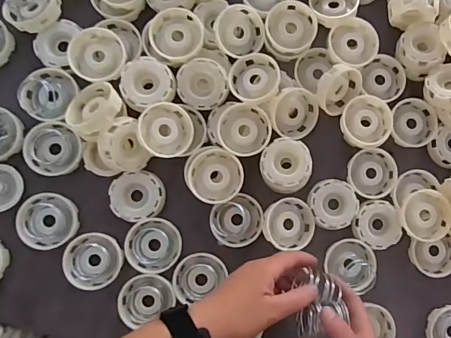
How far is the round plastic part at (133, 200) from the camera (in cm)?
52.6
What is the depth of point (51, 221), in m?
0.498
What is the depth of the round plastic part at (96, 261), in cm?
51.2
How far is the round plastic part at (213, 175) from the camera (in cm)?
51.9
